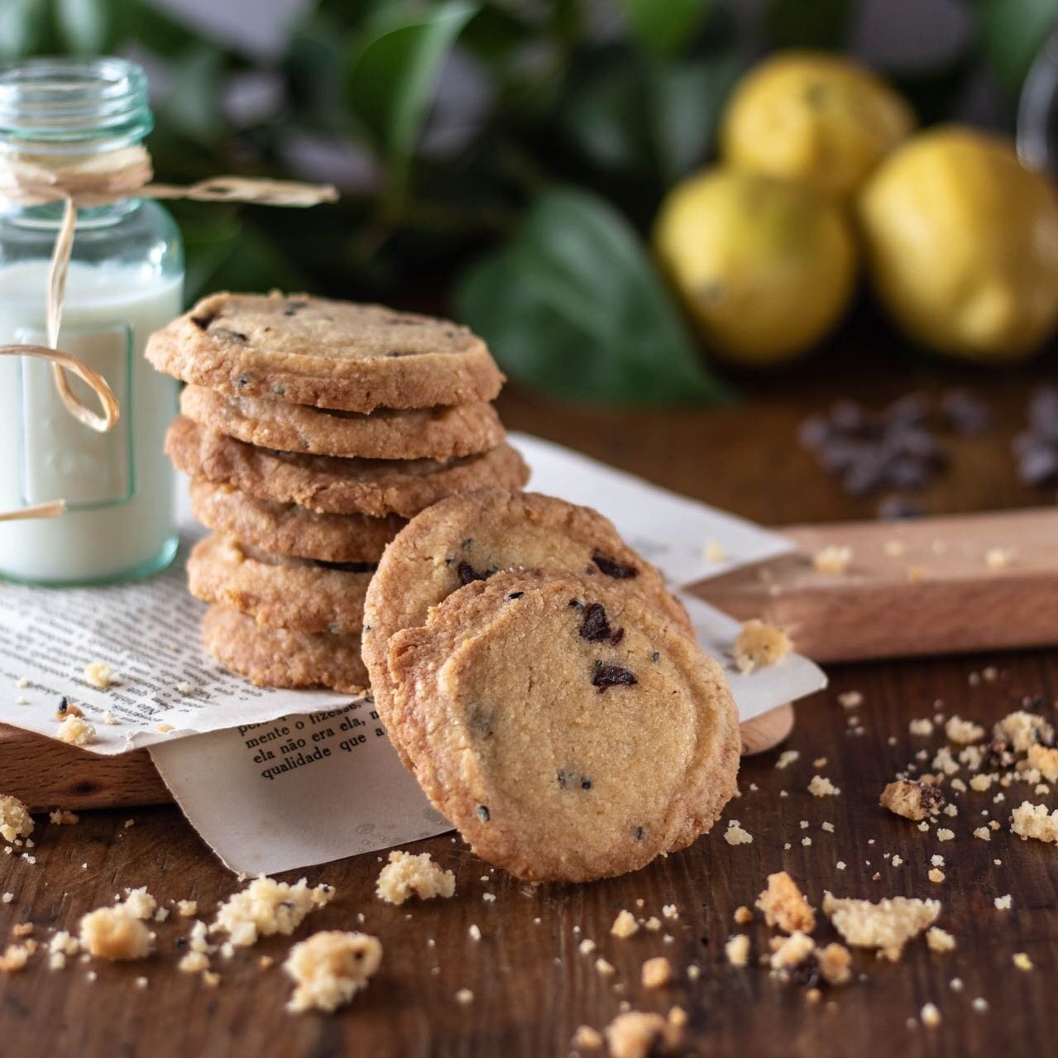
the stack of cookies at (318, 465) width, estimated (centimetres) ... 6.4
the yellow lemon at (755, 261) z distance from camera (centimetres) ... 61.3
the stack of cookies at (318, 465) distance to camera (centimetres) ... 41.3
the yellow lemon at (755, 261) measured width (centimetres) ... 5.7
the cookie crumb at (268, 909) camera depth (centimetres) ... 37.8
approx. length of the cookie crumb at (268, 909) (centimetres) ... 2.1
